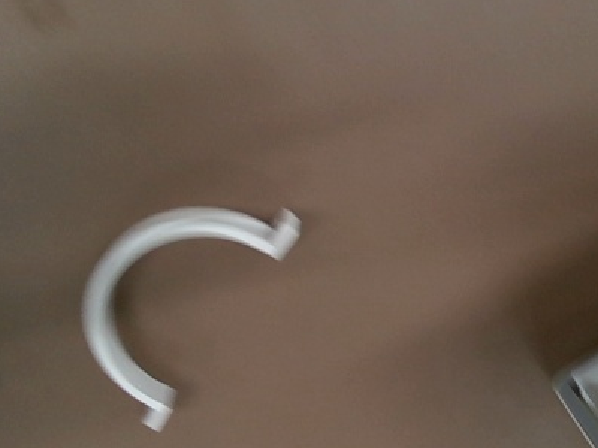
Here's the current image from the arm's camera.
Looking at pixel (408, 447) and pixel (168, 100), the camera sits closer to pixel (168, 100).
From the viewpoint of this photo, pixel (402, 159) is 0.397 m away.
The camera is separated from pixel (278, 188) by 0.401 m.
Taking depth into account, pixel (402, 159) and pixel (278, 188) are 0.087 m apart.
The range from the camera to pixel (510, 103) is 0.386 m.
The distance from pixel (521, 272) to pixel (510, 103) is 0.131 m.
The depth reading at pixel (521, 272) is 0.433 m.
